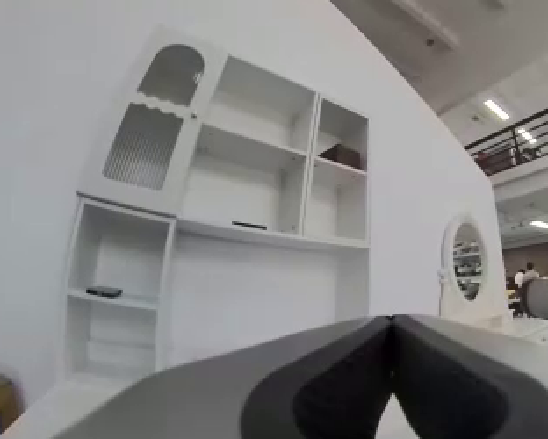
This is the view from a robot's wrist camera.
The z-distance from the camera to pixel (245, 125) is 1.18 m.
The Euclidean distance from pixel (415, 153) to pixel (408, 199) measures 0.40 m.
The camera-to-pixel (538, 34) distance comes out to 2.15 m.
